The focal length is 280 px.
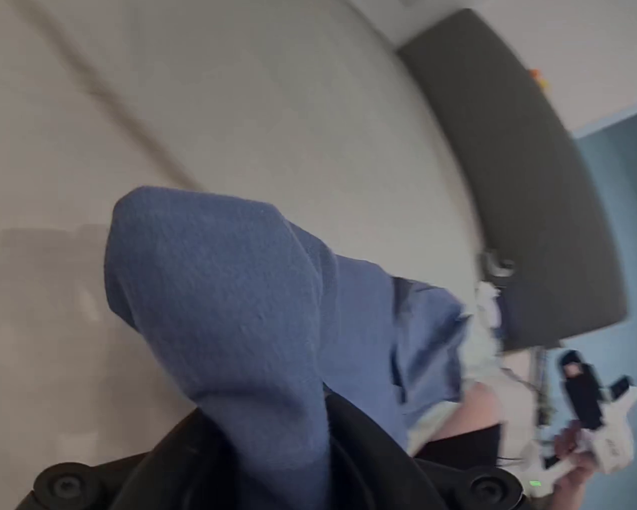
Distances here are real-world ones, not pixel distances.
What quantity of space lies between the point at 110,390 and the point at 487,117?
50.80 inches

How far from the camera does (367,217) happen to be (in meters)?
0.314

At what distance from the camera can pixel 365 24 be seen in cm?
86.5

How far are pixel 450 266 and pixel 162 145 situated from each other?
503mm

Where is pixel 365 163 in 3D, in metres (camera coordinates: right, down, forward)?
(0.062, -0.117, 0.354)

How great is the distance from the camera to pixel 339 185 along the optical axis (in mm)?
289

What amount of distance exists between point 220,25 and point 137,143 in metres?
0.198

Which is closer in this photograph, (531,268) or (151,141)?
(151,141)

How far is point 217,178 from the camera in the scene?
18.0 centimetres

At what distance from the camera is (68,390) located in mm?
86

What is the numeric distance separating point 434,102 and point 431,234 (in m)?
0.953

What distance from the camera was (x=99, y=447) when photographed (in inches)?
3.43

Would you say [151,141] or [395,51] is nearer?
[151,141]

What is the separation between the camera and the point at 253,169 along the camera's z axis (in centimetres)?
20.6

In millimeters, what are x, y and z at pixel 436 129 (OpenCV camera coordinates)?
(447, -458, 942)

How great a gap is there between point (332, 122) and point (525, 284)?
894 mm

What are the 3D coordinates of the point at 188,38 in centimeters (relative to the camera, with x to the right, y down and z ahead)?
(-11.1, -19.7, 18.9)

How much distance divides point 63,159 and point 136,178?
0.045 meters

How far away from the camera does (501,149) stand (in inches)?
35.44

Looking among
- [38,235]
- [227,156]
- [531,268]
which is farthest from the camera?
[531,268]

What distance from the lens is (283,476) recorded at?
7.1cm

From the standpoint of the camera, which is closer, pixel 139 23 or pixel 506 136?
pixel 139 23

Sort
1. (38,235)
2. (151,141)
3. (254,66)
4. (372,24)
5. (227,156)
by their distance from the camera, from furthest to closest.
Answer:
(372,24) > (254,66) > (227,156) > (151,141) > (38,235)
